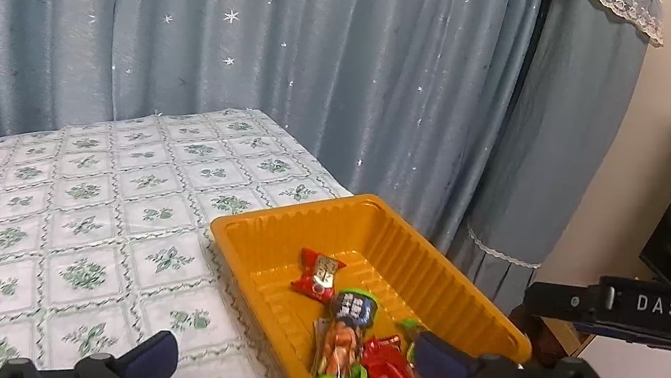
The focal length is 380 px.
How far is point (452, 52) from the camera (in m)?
1.04
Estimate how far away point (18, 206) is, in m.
0.43
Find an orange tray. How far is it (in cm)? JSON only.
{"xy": [391, 262], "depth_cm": 43.0}
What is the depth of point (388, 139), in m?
1.20
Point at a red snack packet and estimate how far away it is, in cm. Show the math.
Pixel: (316, 282)
Endpoints: (308, 296), (324, 255)
Span in pixels = √((324 − 308)² + (296 − 255)²) = 44 px
Real span ≈ 4.7 cm
Distance = focal length × real span / span in pixels = 380 × 4.7 / 44 = 40.6 cm
